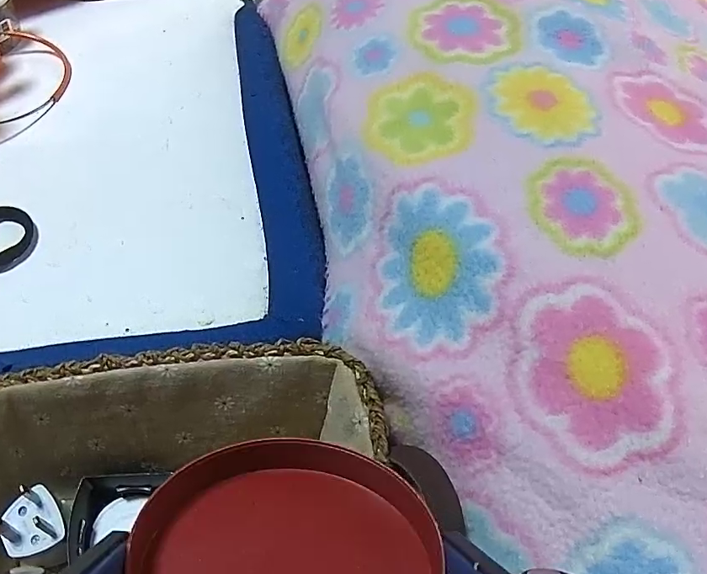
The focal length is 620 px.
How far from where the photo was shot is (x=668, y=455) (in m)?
0.184

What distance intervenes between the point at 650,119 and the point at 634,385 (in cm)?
15.9

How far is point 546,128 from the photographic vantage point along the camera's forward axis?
287 mm

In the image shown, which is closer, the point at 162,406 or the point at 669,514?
the point at 669,514

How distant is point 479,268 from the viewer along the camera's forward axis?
24.4 cm

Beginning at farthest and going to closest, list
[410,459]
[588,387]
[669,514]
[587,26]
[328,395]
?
[587,26] > [328,395] > [410,459] > [588,387] > [669,514]

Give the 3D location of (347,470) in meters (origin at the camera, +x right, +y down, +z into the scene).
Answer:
(-0.001, 0.044, 0.149)

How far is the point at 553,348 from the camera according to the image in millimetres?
216

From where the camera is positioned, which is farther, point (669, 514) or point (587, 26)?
point (587, 26)

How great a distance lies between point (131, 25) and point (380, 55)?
0.291 meters

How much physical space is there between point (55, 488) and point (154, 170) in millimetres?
208

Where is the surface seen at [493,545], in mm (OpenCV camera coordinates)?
(49, 85, 194)

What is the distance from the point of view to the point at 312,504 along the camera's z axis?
14.2cm

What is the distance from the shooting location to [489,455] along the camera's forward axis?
0.682ft

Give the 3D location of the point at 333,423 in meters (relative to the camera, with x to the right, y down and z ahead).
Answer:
(-0.008, 0.060, 0.275)

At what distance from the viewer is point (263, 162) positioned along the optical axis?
39.1 cm

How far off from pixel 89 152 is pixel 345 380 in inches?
10.38

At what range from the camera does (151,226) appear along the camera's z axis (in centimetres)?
35.8

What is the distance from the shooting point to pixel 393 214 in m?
0.285

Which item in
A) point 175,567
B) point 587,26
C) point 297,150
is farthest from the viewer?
point 297,150

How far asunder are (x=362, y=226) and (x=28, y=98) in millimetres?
326

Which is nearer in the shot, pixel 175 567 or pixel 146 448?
pixel 175 567

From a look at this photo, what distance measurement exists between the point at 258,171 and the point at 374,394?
0.616 ft
